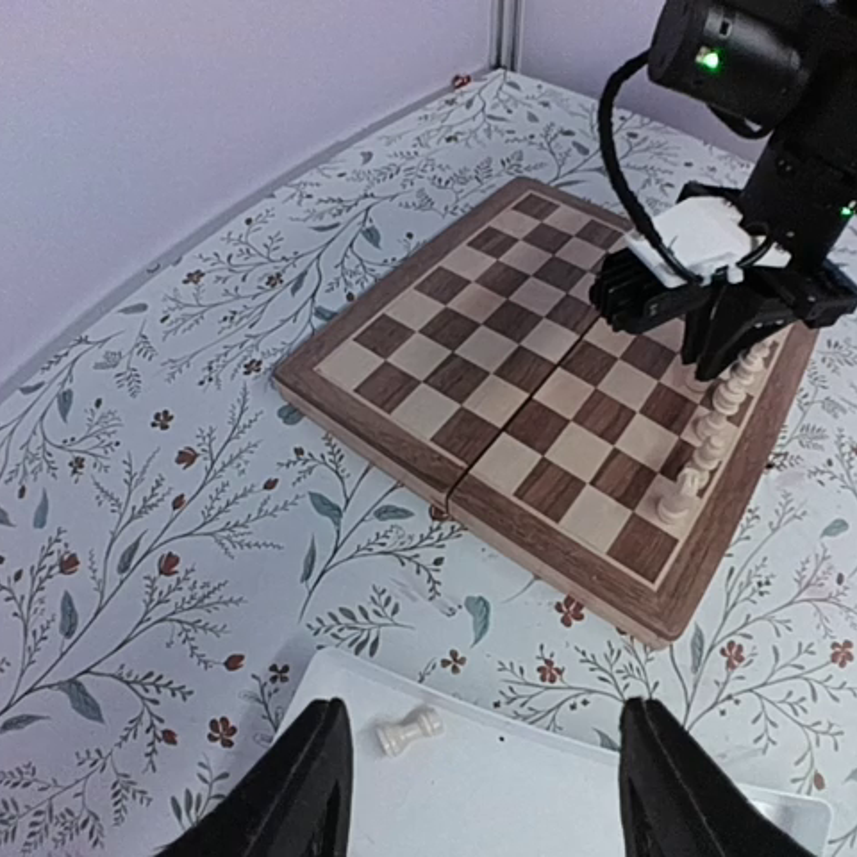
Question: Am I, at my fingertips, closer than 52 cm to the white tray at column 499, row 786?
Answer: Yep.

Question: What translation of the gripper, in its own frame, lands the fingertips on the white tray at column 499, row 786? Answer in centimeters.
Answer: 0.6 cm to the right, 18.5 cm down, 9.6 cm forward.

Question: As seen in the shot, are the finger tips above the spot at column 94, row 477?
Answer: Nope.

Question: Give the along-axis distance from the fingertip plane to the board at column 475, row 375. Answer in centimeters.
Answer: 28.6 cm.

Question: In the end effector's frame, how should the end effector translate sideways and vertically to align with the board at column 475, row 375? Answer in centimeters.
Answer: 0.7 cm to the left, 4.9 cm down.

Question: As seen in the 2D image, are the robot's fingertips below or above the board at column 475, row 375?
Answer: Below.

